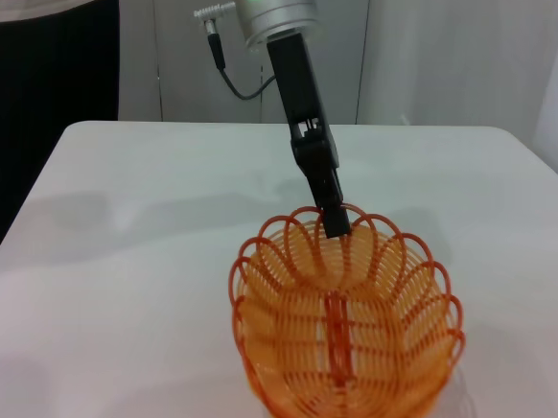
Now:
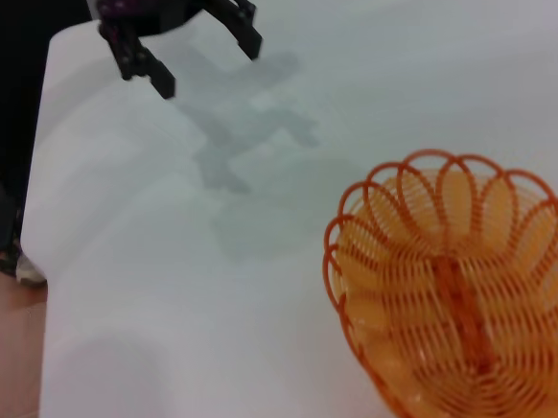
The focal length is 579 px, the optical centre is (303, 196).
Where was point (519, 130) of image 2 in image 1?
[484, 341]
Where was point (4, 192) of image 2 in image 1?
out of view
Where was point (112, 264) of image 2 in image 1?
[43, 370]
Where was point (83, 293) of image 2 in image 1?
[2, 394]
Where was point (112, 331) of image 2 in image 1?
out of view
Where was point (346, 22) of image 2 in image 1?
[346, 188]
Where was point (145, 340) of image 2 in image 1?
out of view
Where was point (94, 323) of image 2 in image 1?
out of view
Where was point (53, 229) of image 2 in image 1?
out of view
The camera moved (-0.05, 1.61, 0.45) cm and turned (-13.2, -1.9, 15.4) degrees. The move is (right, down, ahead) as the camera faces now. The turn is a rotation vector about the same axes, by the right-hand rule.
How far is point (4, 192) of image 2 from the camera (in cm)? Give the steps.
Same point in image 1: out of view, so can't triangulate
Estimated depth ≈ 147.6 cm
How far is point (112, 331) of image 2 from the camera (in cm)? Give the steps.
Same point in image 1: out of view, so can't triangulate
Estimated depth ≈ 37.5 cm
